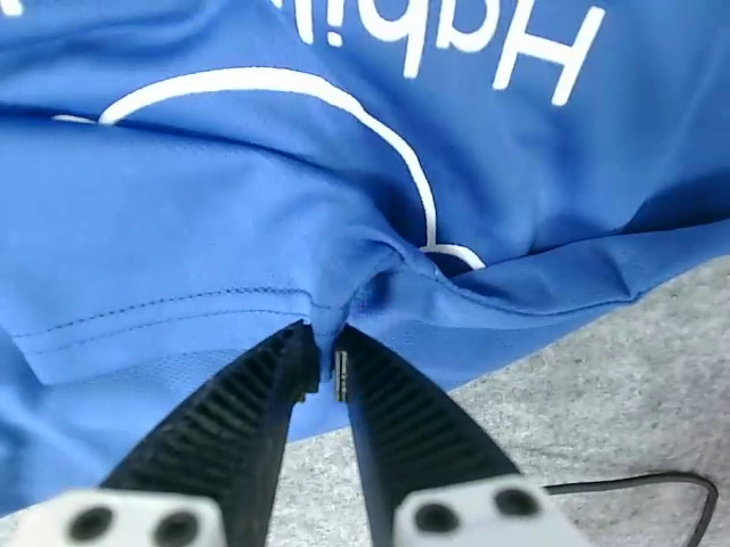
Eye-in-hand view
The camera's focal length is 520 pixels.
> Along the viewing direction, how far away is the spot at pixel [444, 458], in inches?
3.5
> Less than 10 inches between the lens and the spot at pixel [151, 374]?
yes
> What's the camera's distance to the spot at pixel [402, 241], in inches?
5.1
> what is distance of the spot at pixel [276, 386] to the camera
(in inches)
4.2
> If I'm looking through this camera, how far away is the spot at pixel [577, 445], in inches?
7.6
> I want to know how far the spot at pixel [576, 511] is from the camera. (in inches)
8.6
